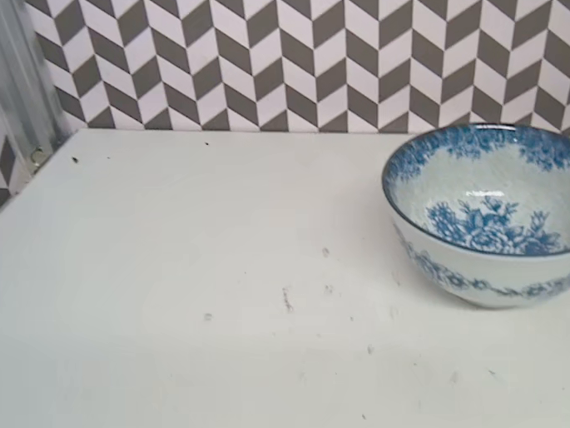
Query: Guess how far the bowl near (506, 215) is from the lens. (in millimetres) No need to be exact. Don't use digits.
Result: Three hundred sixteen millimetres.
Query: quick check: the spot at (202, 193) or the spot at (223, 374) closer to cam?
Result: The spot at (223, 374).
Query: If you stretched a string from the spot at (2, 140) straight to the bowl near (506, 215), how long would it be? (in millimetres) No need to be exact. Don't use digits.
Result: Four hundred five millimetres.
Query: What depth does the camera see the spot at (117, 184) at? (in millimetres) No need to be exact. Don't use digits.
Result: Three hundred ninety-eight millimetres.
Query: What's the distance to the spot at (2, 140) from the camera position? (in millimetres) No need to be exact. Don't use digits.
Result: Four hundred eighty-nine millimetres.
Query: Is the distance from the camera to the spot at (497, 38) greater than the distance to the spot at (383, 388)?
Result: Yes.
